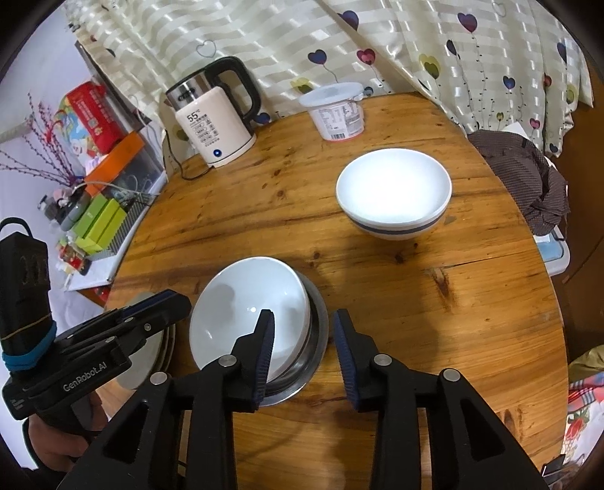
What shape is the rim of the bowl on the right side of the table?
Its rim is round.
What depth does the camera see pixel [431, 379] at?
Depth: 68 mm.
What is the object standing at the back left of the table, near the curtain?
It is an electric kettle with a black handle.
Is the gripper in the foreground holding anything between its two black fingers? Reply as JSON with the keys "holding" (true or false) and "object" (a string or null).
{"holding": false, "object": null}
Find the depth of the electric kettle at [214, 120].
That's 419 mm.
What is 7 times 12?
It's 84.
